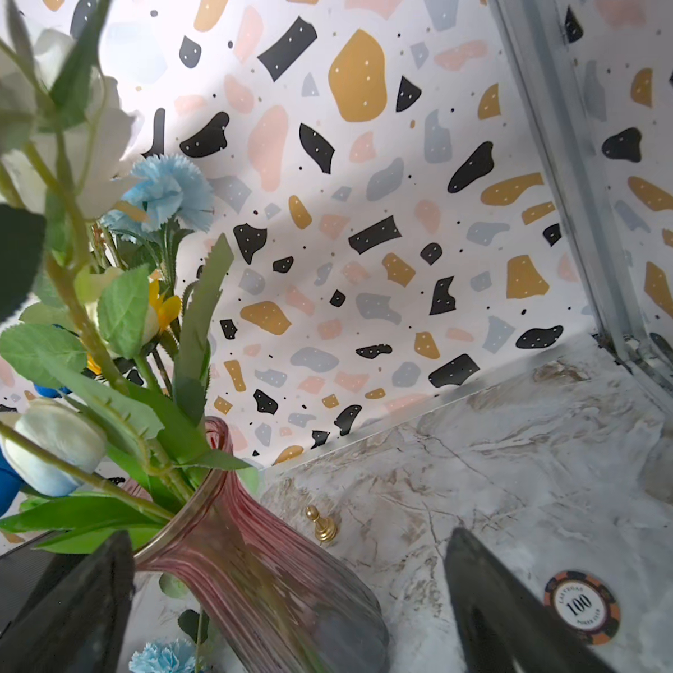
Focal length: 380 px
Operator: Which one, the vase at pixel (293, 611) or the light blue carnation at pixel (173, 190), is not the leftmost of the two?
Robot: the vase
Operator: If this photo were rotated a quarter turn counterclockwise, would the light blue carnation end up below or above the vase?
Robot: below
